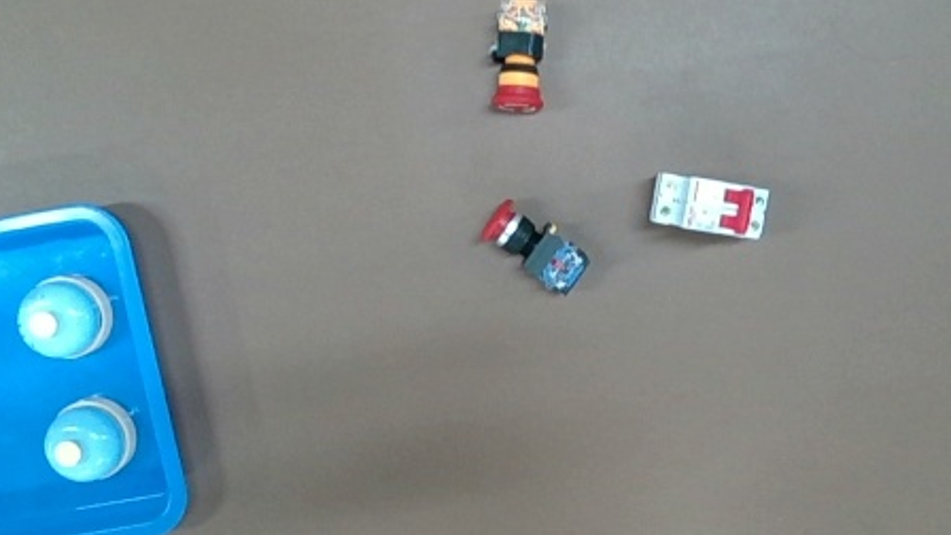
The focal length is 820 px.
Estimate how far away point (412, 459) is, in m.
0.654
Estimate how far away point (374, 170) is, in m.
0.630
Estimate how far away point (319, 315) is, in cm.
64.3
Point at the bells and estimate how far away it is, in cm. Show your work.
Position in the image: (66, 319)
Opposite edges: (64, 277), (64, 357)
Apparent span = 357 - 277 = 80 px
Real span ~ 6.1 cm
Distance = focal length * real span / apparent span = 820 * 6.1 / 80 = 62.5 cm
